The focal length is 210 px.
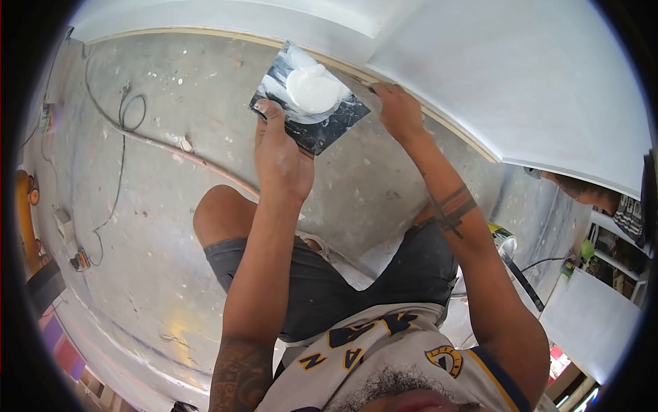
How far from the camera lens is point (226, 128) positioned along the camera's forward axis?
50.4cm

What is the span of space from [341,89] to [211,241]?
29.7cm

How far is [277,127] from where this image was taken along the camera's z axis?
0.733 feet

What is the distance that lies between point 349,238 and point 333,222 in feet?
0.248

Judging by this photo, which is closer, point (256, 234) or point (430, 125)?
point (256, 234)

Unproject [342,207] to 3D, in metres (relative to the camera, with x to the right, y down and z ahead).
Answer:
(0.015, 0.013, 0.617)

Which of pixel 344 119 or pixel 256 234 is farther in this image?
pixel 344 119

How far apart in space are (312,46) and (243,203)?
38.8cm

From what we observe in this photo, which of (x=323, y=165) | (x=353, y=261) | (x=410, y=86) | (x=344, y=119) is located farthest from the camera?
(x=353, y=261)

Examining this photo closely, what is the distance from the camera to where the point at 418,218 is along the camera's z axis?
24.23 inches

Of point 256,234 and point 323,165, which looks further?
point 323,165

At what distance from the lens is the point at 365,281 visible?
69.7 centimetres

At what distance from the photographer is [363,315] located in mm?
371

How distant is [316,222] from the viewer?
0.612m

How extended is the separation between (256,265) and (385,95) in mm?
368

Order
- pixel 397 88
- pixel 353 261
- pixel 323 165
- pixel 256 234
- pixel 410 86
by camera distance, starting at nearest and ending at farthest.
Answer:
pixel 256 234 < pixel 397 88 < pixel 410 86 < pixel 323 165 < pixel 353 261

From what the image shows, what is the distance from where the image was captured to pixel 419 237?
1.780 feet

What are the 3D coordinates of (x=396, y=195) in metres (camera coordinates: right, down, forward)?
(0.185, -0.023, 0.648)

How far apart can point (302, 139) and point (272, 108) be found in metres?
0.063

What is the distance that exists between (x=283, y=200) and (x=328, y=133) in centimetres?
11.2

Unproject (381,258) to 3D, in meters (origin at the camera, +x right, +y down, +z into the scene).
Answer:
(0.150, 0.188, 0.690)

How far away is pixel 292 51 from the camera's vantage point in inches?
8.27

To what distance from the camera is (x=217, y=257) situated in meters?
0.296
